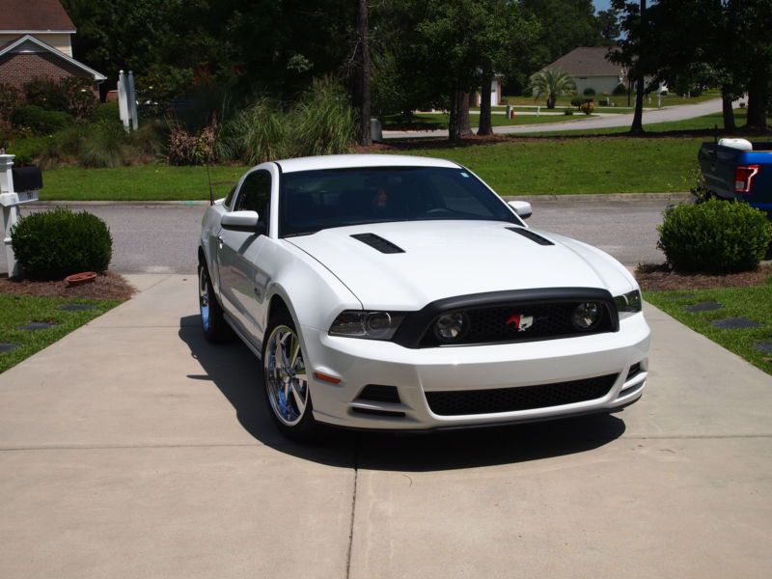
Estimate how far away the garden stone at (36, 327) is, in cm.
868.8
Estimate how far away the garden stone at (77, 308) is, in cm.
956.2
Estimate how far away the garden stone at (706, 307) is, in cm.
900.0
